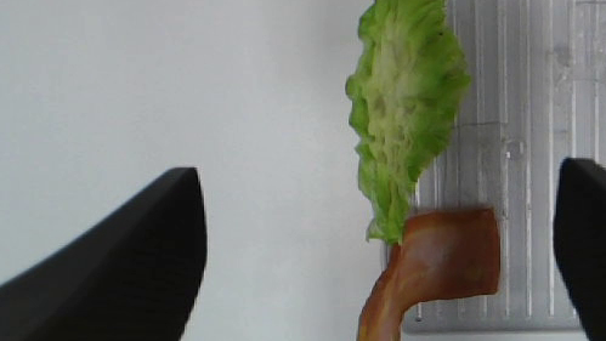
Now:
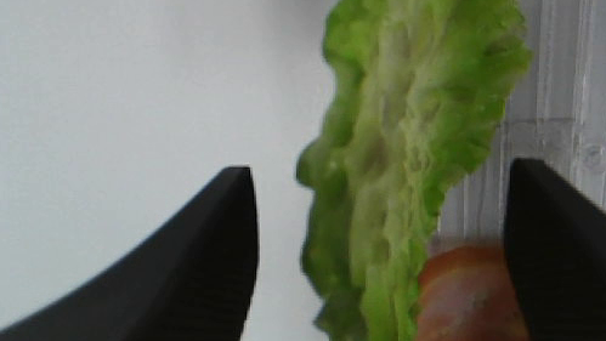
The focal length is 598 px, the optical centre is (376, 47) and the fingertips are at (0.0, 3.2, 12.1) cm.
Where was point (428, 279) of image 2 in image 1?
[410, 231]
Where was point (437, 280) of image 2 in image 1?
[416, 234]
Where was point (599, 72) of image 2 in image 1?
[512, 92]
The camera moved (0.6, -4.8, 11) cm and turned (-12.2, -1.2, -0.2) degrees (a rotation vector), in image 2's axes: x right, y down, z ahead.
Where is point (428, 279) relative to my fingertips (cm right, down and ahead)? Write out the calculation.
Same point in image 1: (410, 231)
Lens distortion: small
Without the rotation = (410, 231) rotated by (12.2, 1.2, 0.2) degrees = (421, 99)
Disparity in y = 99 - 279 = -180 px
Pixels from centre = 99 - 47 = 52 px
Depth = (focal length · move down - pixels from centre · move ahead) / disparity = (598 · (-4.8) - 52 · 11) / (-180) = (-2870.4 - 572) / (-180) = -3442.4 / (-180) = 19.1 cm
Right of the camera = (x - centre x) · depth / focal length = (428 - 376) · 19.1 / 598 = 1.7 cm
Down from the camera = (y - centre y) · depth / focal length = (279 - 47) · 19.1 / 598 = 7.4 cm
From the fingertips = (right, down, depth) - fingertips = (1.7, 7.4, 19.1) - (0.0, 3.2, 12.1) = (1.7, 4.2, 7.0) cm
Is that point where the fingertips would close? no
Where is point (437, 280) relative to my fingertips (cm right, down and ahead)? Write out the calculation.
Same point in image 1: (416, 234)
Lens distortion: small
Without the rotation = (416, 234) rotated by (12.2, 1.2, 0.2) degrees = (426, 101)
Disparity in y = 101 - 280 = -179 px
Pixels from centre = 101 - 47 = 54 px
Depth = (focal length · move down - pixels from centre · move ahead) / disparity = (598 · (-4.8) - 54 · 11) / (-179) = (-2870.4 - 594) / (-179) = -3464.4 / (-179) = 19.4 cm
Right of the camera = (x - centre x) · depth / focal length = (437 - 376) · 19.4 / 598 = 2.0 cm
Down from the camera = (y - centre y) · depth / focal length = (280 - 47) · 19.4 / 598 = 7.6 cm
From the fingertips = (right, down, depth) - fingertips = (2.0, 7.6, 19.4) - (0.0, 3.2, 12.1) = (2.0, 4.4, 7.3) cm
Is that point where the fingertips would close? no
